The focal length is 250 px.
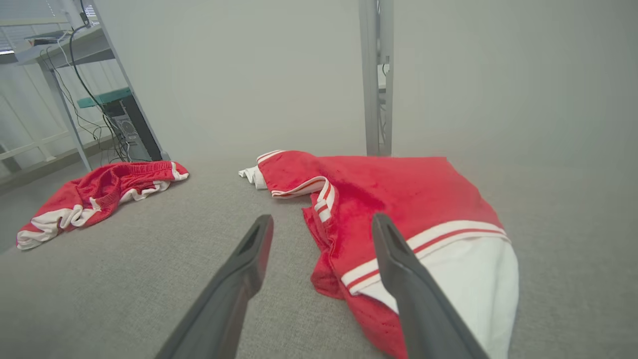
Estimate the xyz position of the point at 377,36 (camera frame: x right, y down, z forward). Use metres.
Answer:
(0.140, -0.385, 0.572)

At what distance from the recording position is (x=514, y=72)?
49.2cm

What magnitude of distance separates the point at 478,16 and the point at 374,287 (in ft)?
1.96

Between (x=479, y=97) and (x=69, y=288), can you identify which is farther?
(x=479, y=97)

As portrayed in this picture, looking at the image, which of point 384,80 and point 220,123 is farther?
point 220,123

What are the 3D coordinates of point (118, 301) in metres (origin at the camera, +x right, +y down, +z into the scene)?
(-0.194, 0.099, 0.233)

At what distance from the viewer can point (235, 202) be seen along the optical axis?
1.124 ft

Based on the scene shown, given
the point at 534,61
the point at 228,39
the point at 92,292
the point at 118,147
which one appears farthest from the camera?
the point at 118,147

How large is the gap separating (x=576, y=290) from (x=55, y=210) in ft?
2.07

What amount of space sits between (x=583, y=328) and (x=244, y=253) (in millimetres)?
214

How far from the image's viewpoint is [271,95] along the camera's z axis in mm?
754

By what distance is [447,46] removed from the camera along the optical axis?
522 millimetres

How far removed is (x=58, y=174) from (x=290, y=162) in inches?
101.97

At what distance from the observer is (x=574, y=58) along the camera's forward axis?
1.430ft

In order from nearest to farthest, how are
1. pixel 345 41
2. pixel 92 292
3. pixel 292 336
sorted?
pixel 292 336 → pixel 92 292 → pixel 345 41

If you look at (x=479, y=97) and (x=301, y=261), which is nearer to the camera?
(x=301, y=261)

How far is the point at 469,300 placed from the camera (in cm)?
14.1

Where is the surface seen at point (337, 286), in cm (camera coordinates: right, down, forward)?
(1.5, 6.7, 18.9)

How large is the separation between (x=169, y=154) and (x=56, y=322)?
3.425 feet

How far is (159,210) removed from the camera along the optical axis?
0.36 metres

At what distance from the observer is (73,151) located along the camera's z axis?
2113mm

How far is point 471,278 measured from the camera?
0.498 feet

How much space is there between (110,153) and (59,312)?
242.3cm
